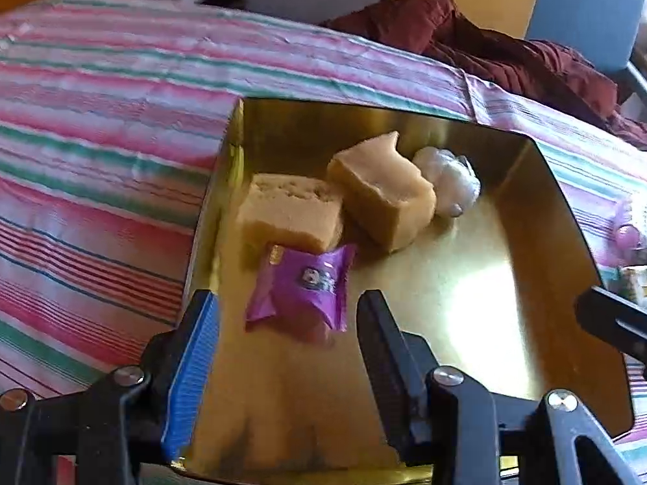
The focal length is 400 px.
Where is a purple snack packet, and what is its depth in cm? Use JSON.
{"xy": [301, 289], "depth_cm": 22.3}
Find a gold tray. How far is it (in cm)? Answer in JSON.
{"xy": [488, 283], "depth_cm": 27.6}
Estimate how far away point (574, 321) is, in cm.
23.3
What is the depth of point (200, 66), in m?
0.442
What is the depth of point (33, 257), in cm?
25.2
